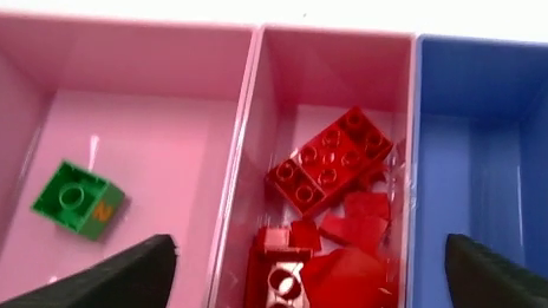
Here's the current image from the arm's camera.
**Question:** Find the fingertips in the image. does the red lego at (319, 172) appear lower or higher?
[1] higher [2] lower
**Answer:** 1

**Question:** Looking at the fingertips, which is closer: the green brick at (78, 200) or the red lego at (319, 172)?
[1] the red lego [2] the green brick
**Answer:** 1

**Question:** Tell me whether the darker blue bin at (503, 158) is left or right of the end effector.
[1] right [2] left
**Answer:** 1

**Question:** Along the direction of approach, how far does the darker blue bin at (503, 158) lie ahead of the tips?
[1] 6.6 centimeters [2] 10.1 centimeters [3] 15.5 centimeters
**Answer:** 2

